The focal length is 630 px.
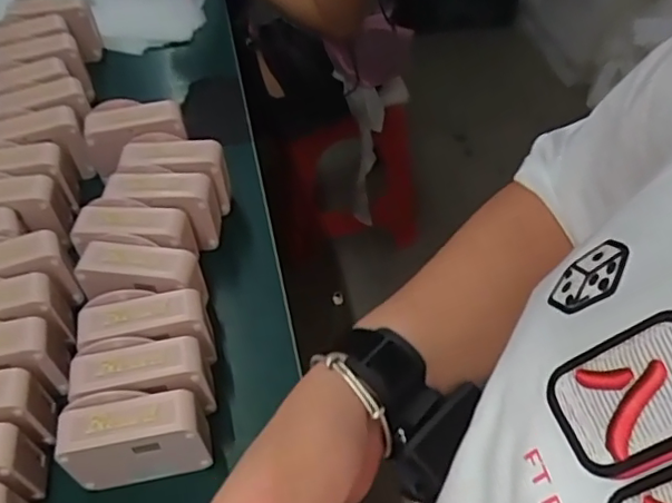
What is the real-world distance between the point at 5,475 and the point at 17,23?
2.298 feet

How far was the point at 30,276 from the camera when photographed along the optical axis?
659mm

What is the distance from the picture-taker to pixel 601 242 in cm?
24.1

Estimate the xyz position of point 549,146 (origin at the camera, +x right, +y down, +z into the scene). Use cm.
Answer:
(13.5, -6.6, 39.7)

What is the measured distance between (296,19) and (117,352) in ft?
2.611

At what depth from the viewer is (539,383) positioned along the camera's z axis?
222 mm

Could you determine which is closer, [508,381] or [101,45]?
[508,381]

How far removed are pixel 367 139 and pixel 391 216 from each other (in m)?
0.251

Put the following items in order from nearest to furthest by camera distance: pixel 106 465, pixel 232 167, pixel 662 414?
pixel 662 414
pixel 106 465
pixel 232 167

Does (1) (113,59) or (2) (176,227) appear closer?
(2) (176,227)

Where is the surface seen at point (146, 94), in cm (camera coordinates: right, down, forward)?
(-32.4, -26.9, 108.4)

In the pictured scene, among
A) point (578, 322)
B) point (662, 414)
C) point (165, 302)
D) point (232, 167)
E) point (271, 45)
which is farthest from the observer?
point (271, 45)

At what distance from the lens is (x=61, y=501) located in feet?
1.974

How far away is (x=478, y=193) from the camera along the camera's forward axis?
2029 millimetres

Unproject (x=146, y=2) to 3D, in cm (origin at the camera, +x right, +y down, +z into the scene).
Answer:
(-32.3, -42.3, 108.8)

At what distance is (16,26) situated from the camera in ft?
3.115

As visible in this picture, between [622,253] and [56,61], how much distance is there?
89.0cm

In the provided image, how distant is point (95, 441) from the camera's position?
544 mm

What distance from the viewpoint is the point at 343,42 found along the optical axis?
3.639 feet

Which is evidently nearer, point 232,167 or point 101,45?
point 232,167

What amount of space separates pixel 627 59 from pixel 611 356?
178.5 cm

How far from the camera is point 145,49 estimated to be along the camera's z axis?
1.051 metres

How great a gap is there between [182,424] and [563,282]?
41.2cm
